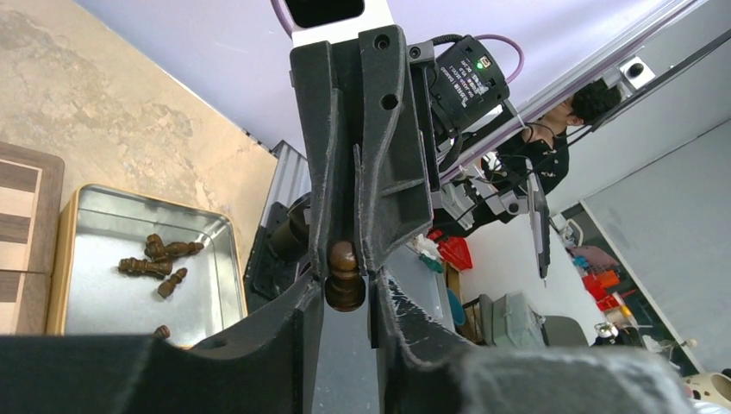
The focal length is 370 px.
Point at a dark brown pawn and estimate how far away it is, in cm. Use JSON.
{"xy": [165, 289], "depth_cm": 43.1}
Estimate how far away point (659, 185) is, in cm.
283.9
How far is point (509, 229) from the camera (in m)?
3.068
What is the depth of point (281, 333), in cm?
8.0
